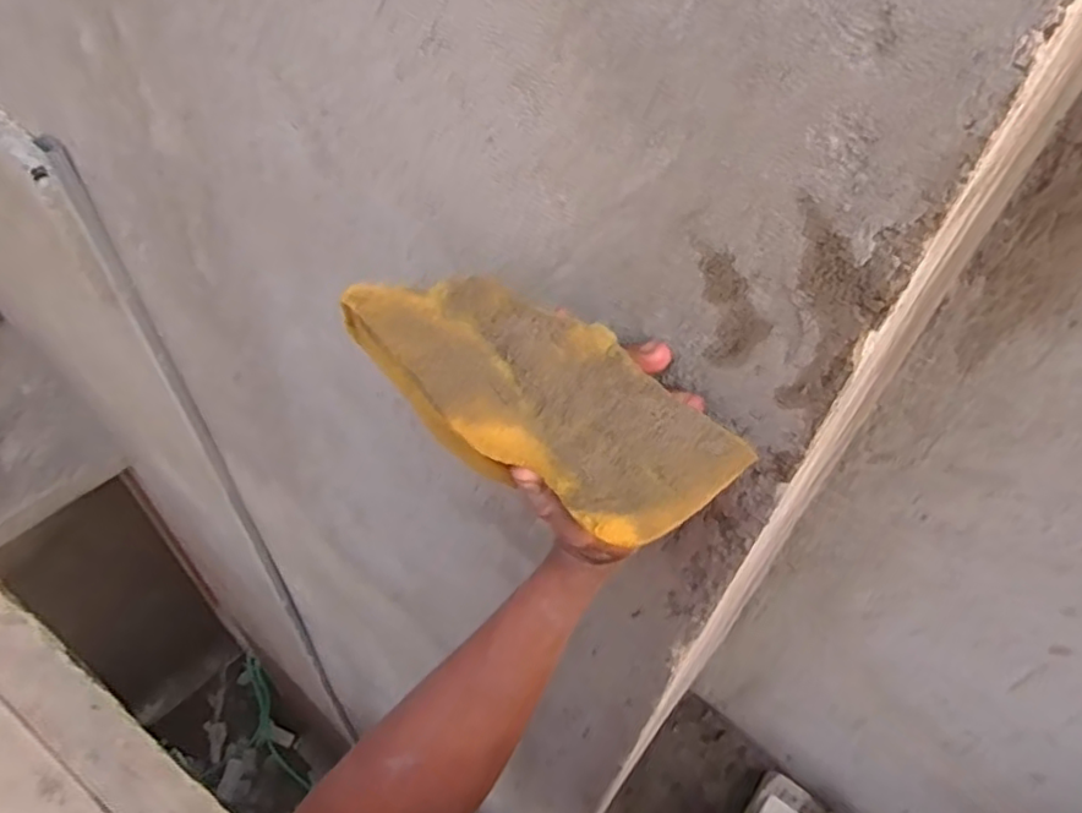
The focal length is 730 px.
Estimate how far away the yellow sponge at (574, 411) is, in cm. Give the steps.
Edges: (359, 284), (666, 534)
Physical size ≈ 17.6 cm
Size in the image = √((666 − 359)² + (534 − 284)²) = 396 px
Depth = focal length × physical size ÷ size in the image = 730 × 17.6 ÷ 396 = 32.4 cm
